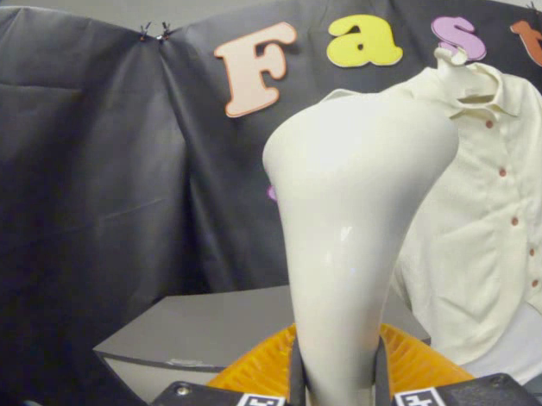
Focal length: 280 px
<question>Work out how far the spot at (x=489, y=21) is from the camera's viewpoint. (in cm) Format: JSON</question>
<answer>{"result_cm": 55.7}</answer>
<question>hey which is further back, the spot at (x=236, y=219) or the point at (x=348, y=227)
Format: JSON</question>
<answer>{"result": "spot at (x=236, y=219)"}</answer>
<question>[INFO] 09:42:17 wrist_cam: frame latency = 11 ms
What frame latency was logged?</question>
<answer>The logged frame latency was 11 ms.</answer>
<question>Between the spot at (x=141, y=113) and the spot at (x=438, y=228), which is further from where the shot was taken? Format: JSON</question>
<answer>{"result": "spot at (x=141, y=113)"}</answer>
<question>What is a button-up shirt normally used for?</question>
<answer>It is worn as clothing on the upper body.</answer>
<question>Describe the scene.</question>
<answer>A smooth, glossy white object that widens toward the top is held up close to the camera, with orange and black gripper parts at the bottom edge. Behind it, a pale button-up garment hangs on the right in front of a black sheet with colorful letters along the top. A grey box-like surface sits lower down in the background.</answer>
<question>Checking: how far is the cream shirt at (x=506, y=227) from my camera right now (cm)? Format: JSON</question>
<answer>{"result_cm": 34.7}</answer>
